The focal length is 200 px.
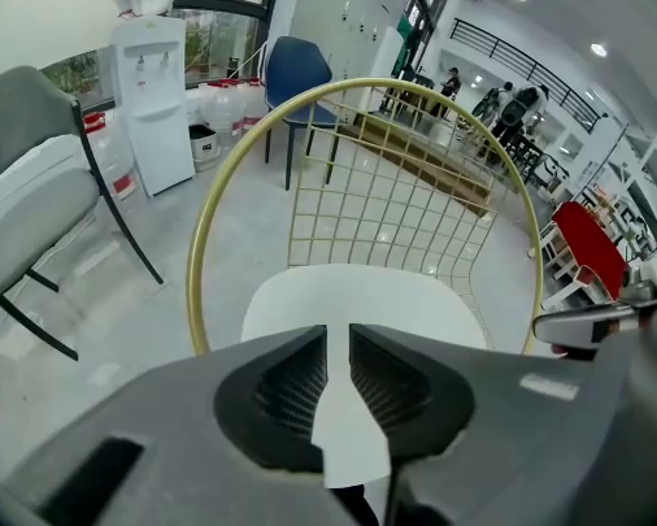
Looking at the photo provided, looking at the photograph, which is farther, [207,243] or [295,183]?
[295,183]

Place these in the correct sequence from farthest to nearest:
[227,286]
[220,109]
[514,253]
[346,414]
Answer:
[514,253], [220,109], [227,286], [346,414]

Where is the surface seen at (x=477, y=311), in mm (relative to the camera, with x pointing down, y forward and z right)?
(295, 952, 826)

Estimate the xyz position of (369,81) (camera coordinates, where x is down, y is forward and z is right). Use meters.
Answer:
(-0.219, 0.176, 0.050)

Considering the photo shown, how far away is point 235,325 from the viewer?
64.5 centimetres

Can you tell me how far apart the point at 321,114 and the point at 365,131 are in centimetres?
126.5

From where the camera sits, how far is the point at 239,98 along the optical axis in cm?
92.2

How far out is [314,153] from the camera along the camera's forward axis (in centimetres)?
146.4

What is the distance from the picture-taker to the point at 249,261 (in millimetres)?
791

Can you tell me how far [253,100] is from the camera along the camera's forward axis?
3.323ft

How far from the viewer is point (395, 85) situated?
186 millimetres

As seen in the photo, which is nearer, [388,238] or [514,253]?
[388,238]

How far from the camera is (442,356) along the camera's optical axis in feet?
0.221

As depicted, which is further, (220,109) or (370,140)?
(370,140)

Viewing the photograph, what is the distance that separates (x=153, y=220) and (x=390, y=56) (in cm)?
267.1

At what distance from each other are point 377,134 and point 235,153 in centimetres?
236.3

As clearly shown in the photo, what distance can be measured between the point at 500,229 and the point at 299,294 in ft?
7.688

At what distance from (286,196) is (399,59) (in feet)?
8.840

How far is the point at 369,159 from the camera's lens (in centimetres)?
169.5

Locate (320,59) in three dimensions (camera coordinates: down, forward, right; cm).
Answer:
(-124.8, 83.1, -6.0)

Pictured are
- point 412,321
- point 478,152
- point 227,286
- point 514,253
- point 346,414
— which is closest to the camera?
point 346,414

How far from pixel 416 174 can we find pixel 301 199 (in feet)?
4.419

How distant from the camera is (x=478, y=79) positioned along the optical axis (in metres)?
2.857
